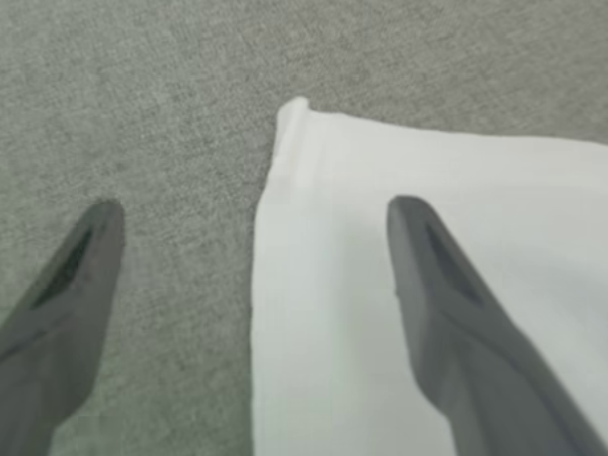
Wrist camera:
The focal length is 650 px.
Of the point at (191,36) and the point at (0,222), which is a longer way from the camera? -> The point at (191,36).
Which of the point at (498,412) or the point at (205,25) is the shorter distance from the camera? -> The point at (498,412).
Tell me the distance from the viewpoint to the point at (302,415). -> 11.6 cm.
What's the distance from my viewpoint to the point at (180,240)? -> 12.7 cm.
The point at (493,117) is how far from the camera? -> 14.7 cm.
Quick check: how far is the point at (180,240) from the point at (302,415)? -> 4.1 cm.
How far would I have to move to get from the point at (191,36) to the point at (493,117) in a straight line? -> 7.2 cm.
